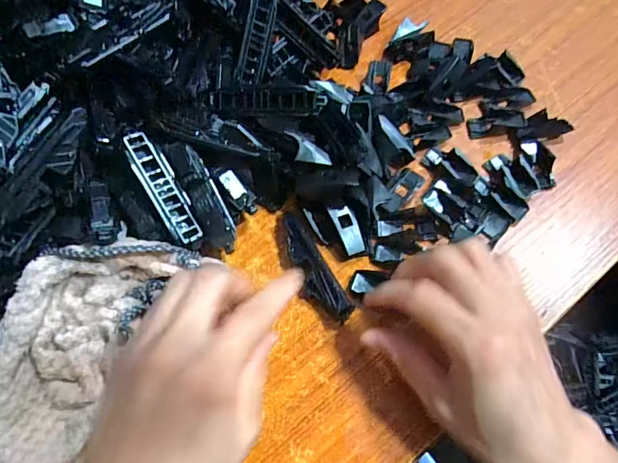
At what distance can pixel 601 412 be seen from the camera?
1.845 ft

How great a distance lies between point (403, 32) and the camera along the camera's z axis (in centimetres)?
35.3

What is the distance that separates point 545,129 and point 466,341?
21.1 centimetres

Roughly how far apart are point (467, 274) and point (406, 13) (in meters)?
0.29

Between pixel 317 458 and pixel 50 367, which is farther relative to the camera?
pixel 50 367

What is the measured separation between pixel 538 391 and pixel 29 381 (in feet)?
0.90

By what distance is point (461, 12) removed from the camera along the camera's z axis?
1.253 ft

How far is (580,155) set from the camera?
0.985ft

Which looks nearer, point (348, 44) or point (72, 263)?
point (72, 263)

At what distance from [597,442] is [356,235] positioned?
0.565 ft

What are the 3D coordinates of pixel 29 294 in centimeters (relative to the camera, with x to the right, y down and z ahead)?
(-15.2, 3.5, 24.7)

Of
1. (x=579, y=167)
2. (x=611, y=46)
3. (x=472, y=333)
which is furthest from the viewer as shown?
(x=611, y=46)

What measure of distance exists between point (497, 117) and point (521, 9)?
0.459 ft

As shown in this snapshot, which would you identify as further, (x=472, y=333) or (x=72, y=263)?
(x=72, y=263)

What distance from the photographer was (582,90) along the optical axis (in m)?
0.32

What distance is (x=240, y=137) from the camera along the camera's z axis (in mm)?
278

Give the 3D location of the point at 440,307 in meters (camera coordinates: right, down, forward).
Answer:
(0.063, 0.036, 0.195)

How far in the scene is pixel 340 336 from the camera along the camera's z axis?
26.3cm

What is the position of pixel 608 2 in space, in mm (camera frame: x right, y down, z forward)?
(278, -213, 368)

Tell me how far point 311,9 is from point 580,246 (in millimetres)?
279

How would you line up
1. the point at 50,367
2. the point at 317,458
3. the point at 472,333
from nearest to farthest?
the point at 472,333, the point at 317,458, the point at 50,367

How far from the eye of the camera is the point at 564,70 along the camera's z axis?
1.108 ft

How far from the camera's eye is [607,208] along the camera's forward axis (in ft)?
0.92
